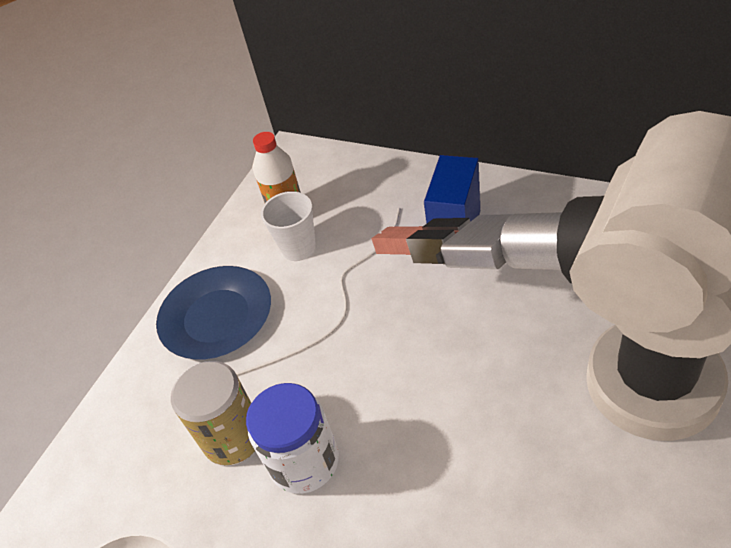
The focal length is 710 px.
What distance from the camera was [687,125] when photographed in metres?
0.59

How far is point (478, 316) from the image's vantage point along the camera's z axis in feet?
2.94

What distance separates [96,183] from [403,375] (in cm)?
181.3

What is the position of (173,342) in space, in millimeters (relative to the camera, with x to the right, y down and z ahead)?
(-249, 89, 924)

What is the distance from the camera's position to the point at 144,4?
313.2 centimetres

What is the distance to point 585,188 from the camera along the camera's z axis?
1.01 meters

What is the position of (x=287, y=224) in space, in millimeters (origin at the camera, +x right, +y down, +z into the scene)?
(-111, -71, 1014)

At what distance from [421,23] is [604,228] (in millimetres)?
475

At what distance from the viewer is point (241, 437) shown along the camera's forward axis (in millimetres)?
779

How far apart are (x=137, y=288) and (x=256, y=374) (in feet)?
4.04

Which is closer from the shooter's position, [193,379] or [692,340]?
[692,340]

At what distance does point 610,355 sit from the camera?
31.11 inches

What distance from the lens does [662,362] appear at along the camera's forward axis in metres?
0.70

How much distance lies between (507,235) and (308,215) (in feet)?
1.10

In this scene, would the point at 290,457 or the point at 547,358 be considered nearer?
the point at 290,457

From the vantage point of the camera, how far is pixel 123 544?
0.74 metres

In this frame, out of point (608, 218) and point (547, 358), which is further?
point (547, 358)

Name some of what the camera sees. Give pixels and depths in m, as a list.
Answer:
- jar (292, 438): 0.699 m
- plate (213, 312): 0.960 m
